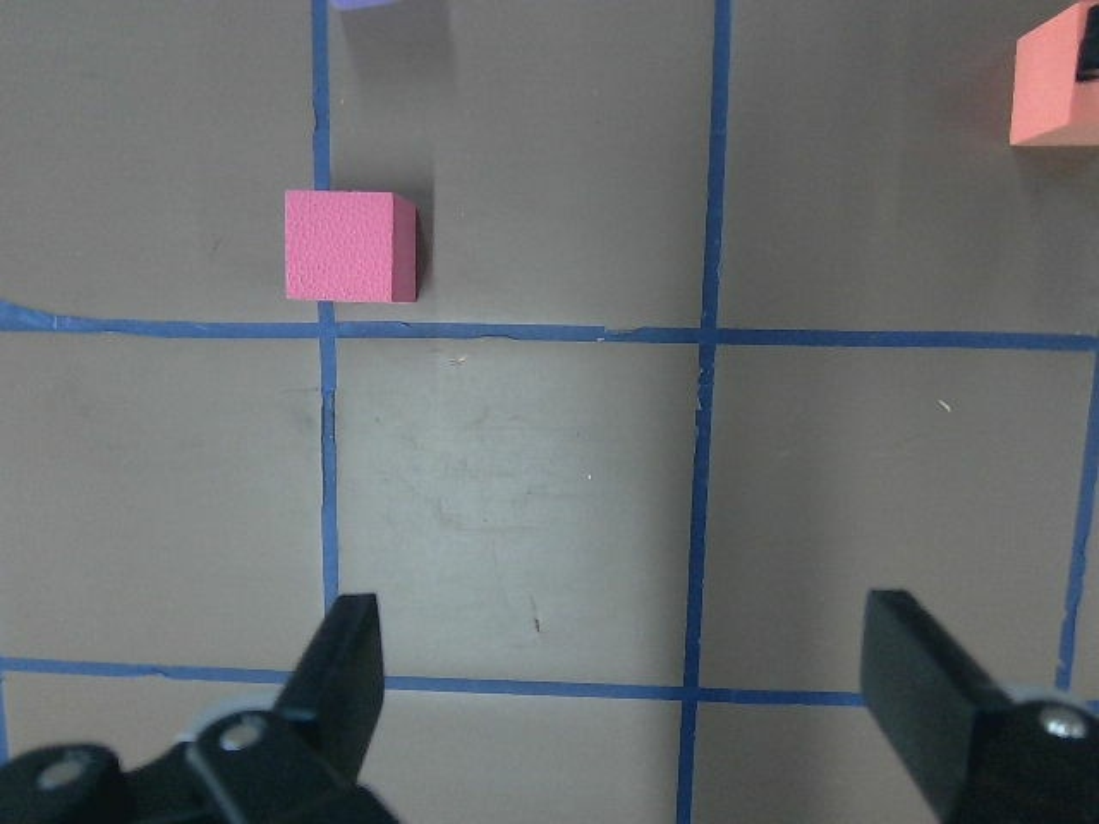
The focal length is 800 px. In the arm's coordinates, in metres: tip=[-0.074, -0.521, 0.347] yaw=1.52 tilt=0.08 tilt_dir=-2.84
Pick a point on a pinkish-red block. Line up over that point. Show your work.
Pinkish-red block: pixel (349, 239)
Going straight down, the gripper lands at: (610, 398)
Offset right in the image: about -0.143 m
Offset up in the image: about 0.096 m
Image right, in the arm's axes = (cos(yaw), sin(yaw)) = (cos(1.52), sin(1.52)) = (0.051, 0.999)
Image up, in the arm's axes = (-sin(yaw), cos(yaw)) = (-0.999, 0.051)
Move = offset right * image right + offset up * image up = -0.143 * (0.051, 0.999) + 0.096 * (-0.999, 0.051) = (-0.103, -0.138) m
Goal = tip + move = (-0.074, -0.521) + (-0.103, -0.138) = (-0.177, -0.659) m
Distance to move = sqrt((-0.103)^2 + (-0.138)^2) = 0.172 m
Lined up already (within 0.02 m)? 0.172 >= 0.02, so no
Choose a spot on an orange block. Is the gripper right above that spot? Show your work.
Orange block: pixel (1055, 110)
Going straight down, the gripper lands at: (610, 398)
Offset right in the image: about 0.237 m
Offset up in the image: about 0.159 m
Image right, in the arm's axes = (cos(yaw), sin(yaw)) = (cos(1.52), sin(1.52)) = (0.051, 0.999)
Image up, in the arm's axes = (-sin(yaw), cos(yaw)) = (-0.999, 0.051)
Move = offset right * image right + offset up * image up = 0.237 * (0.051, 0.999) + 0.159 * (-0.999, 0.051) = (-0.147, 0.245) m
Goal = tip + move = (-0.074, -0.521) + (-0.147, 0.245) = (-0.221, -0.276) m
Distance to move = sqrt((-0.147)^2 + 0.245^2) = 0.286 m
Lined up (within 0.02 m)? 0.286 >= 0.02, so no
